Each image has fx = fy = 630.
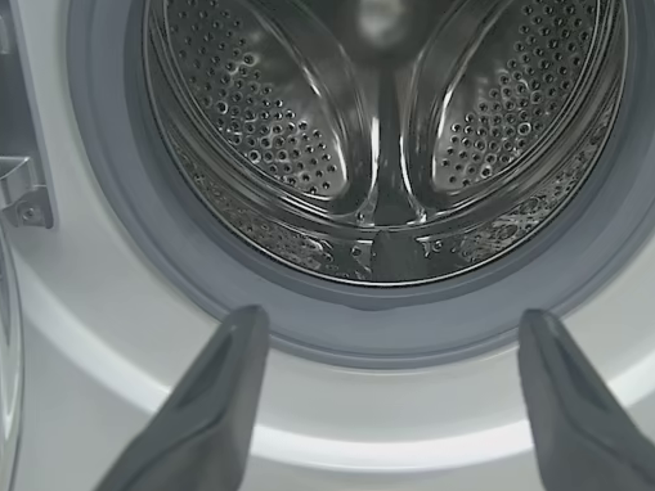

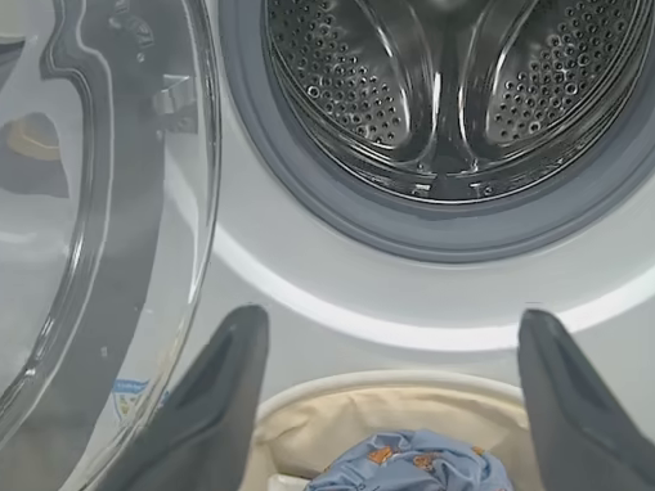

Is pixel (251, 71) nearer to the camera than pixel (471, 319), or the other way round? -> pixel (251, 71)
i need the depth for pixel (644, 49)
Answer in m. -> 0.416 metres
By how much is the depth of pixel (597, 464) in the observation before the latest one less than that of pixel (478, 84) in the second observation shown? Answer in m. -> 0.669 metres
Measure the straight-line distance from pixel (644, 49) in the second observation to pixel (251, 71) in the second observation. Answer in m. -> 0.274 metres
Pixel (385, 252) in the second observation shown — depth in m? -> 0.518 metres
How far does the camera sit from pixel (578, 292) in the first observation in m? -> 0.375 metres
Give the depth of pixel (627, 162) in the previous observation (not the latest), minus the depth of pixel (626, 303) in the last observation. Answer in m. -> -0.147 metres
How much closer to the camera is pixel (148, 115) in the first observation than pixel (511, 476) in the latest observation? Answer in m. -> 0.197 metres
